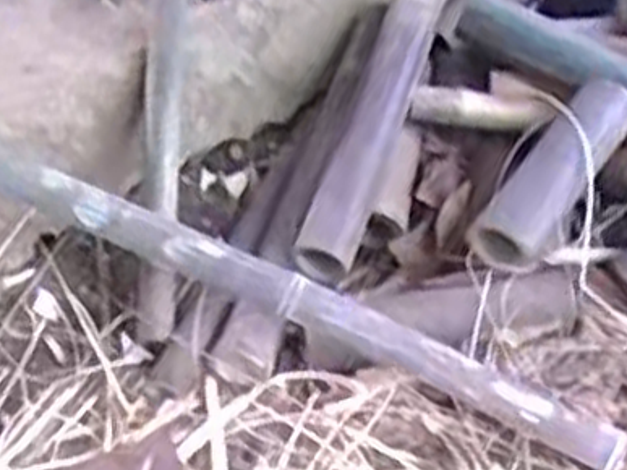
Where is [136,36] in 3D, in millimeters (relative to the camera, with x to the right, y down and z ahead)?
(-212, -238, 1428)

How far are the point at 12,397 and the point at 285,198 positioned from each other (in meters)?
0.414

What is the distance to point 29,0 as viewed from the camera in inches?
59.46

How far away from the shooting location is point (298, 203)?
144.2 centimetres

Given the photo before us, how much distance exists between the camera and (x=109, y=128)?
1.431m

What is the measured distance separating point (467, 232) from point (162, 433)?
453mm

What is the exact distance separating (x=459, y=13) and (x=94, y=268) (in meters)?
0.584

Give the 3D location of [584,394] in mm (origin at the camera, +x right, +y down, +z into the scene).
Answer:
(306, 180, 1308)

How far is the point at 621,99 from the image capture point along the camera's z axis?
1430mm

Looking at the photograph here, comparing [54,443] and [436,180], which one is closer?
[54,443]

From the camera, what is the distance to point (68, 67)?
139.5 centimetres

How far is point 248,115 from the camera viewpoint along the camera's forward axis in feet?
5.149

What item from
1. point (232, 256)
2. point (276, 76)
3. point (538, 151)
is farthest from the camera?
point (276, 76)

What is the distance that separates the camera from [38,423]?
1263 mm

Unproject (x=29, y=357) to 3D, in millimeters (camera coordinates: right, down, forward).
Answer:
(-317, 137, 1315)

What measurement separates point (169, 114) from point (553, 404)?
1.900 feet

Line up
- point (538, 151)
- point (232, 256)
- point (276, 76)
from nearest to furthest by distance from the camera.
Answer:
point (232, 256), point (538, 151), point (276, 76)

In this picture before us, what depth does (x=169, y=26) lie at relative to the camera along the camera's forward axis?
1.431 m

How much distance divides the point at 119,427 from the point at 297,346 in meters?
0.252

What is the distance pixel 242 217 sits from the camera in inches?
59.68

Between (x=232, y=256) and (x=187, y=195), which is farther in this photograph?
(x=187, y=195)

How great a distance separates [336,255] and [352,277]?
5.05 inches
